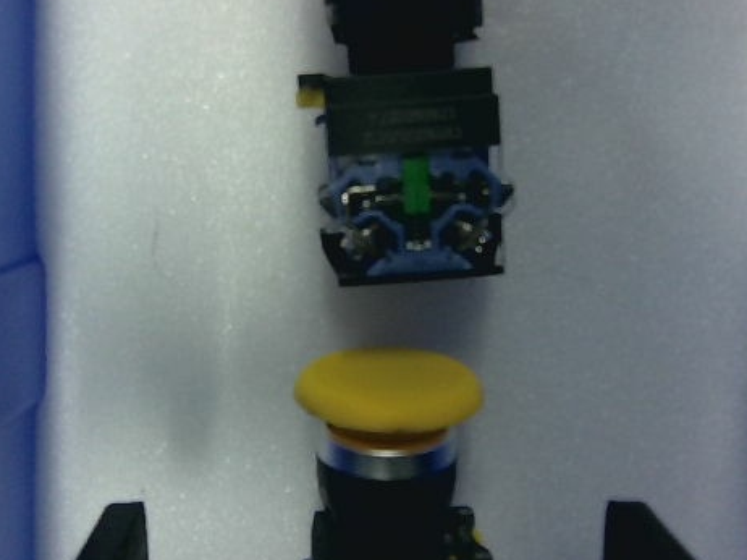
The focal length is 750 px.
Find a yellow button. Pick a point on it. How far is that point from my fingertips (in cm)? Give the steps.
Where the fingertips would meet: pixel (382, 516), depth ~ 16.0 cm
Yellow button: pixel (372, 390), depth ~ 15.1 cm
Forward = object depth - fingertip depth = 15.1 - 16.0 = -0.9 cm
Right of the fingertips ~ -0.3 cm
Down from the fingertips ~ -2.9 cm
Total distance = sqrt(forward**2 + right**2 + down**2) = sqrt((-0.9)**2 + (-0.3)**2 + (-2.9)**2) = 3.1 cm
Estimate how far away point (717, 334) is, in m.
0.175
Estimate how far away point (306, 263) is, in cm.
17.4
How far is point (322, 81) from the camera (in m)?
0.140
